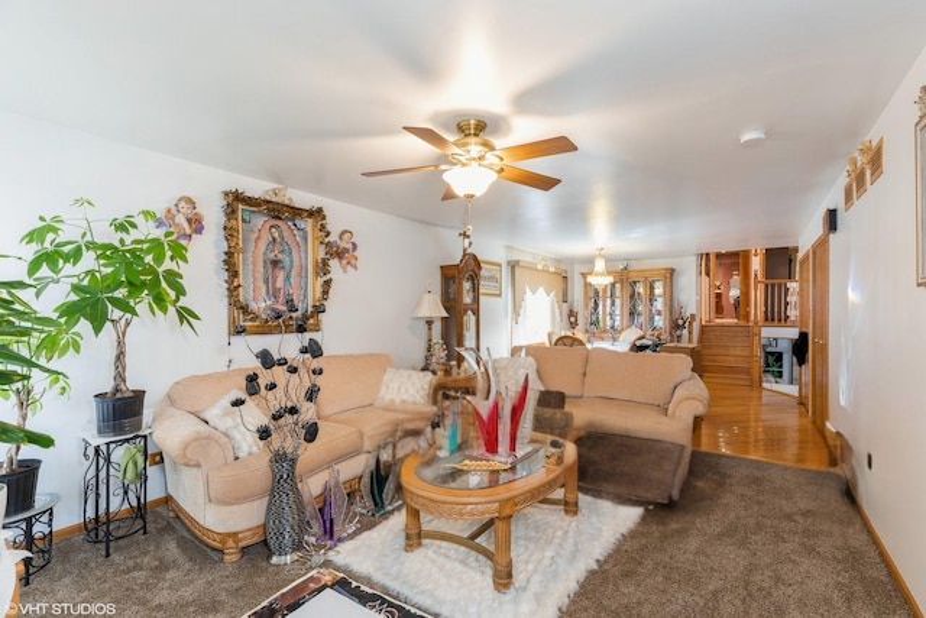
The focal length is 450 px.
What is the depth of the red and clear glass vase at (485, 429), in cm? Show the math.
Edges: (484, 401), (496, 453)
True size ≈ 29.7 cm
Apparent size = √((496 - 484)² + (453 - 401)²) = 53 px
Distance = focal length × true size / apparent size = 450 × 29.7 / 53 = 252.2 cm
